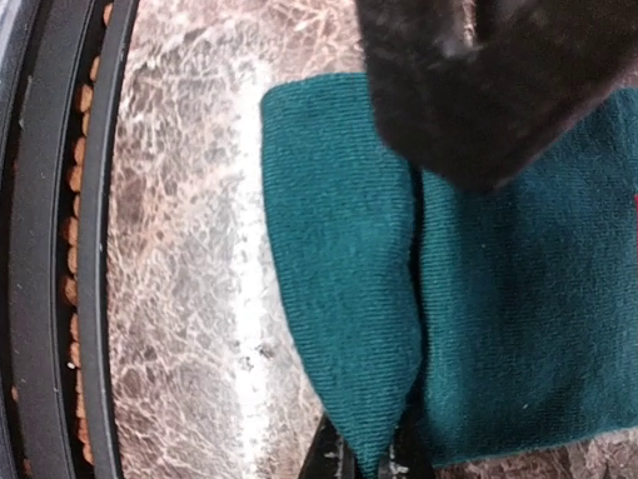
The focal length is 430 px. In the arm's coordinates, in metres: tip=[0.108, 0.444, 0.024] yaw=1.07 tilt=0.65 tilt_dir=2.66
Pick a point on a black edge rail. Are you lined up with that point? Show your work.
Black edge rail: pixel (94, 194)
Going straight down, the gripper lands at: (367, 426)
Error right in the picture: about -0.074 m
Error up in the picture: about 0.053 m
Picture right, in the arm's axes = (cos(yaw), sin(yaw)) = (cos(1.07), sin(1.07)) = (0.480, 0.877)
Picture up, in the arm's axes = (-sin(yaw), cos(yaw)) = (-0.877, 0.480)
Move = error right * picture right + error up * picture up = -0.074 * (0.480, 0.877) + 0.053 * (-0.877, 0.480) = (-0.082, -0.039) m
Target = tip + move = (0.108, 0.444) + (-0.082, -0.039) = (0.026, 0.405) m
Length of the move = sqrt((-0.082)^2 + (-0.039)^2) = 0.091 m
Lined up (within 0.02 m)? 0.091 >= 0.02, so no
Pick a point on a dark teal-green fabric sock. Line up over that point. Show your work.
Dark teal-green fabric sock: pixel (587, 300)
Going straight down, the gripper lands at: (367, 426)
Error right in the picture: about 0.049 m
Error up in the picture: about 0.025 m
Picture right, in the arm's axes = (cos(yaw), sin(yaw)) = (cos(1.07), sin(1.07)) = (0.480, 0.877)
Picture up, in the arm's axes = (-sin(yaw), cos(yaw)) = (-0.877, 0.480)
Move = error right * picture right + error up * picture up = 0.049 * (0.480, 0.877) + 0.025 * (-0.877, 0.480) = (0.002, 0.055) m
Target = tip + move = (0.108, 0.444) + (0.002, 0.055) = (0.110, 0.499) m
Length of the move = sqrt(0.002^2 + 0.055^2) = 0.055 m
Lined up to begin with (within 0.02 m)? 0.055 >= 0.02, so no
